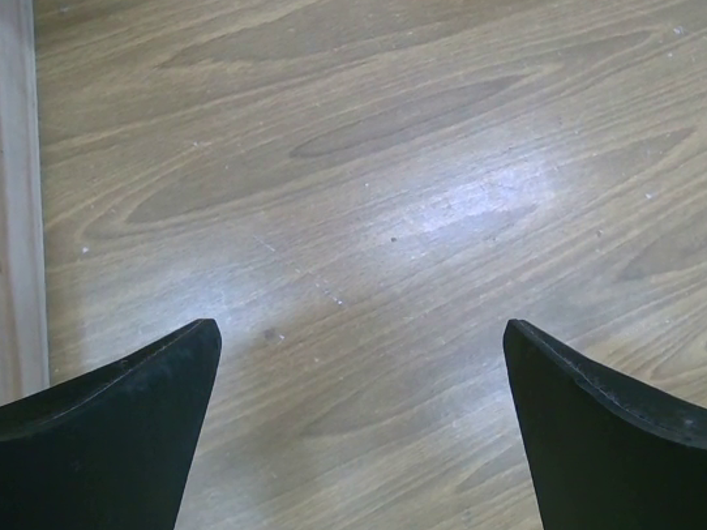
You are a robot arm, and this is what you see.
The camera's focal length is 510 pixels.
Give me the range from the camera to the point at (341, 256). I need it in centimeters. Tell me briefly.
Answer: 29.6 cm or so.
Estimate depth: the point at (470, 257). I need it in centimeters. Tell me briefly.
Answer: 30.6 cm.
Please report the distance between the lens and the point at (138, 63). I need it in centimeters. Tell me briefly.
Answer: I'd say 29.3 cm.
Give the 3D distance separating the point at (256, 477) and the point at (313, 431). I need it in centimeters. Tell me briefly.
Answer: About 3.8 cm, straight-line.
Which one is farther, camera-wise: the point at (583, 54) or the point at (313, 431)? Tell me briefly.
Answer: The point at (583, 54) lies farther out.
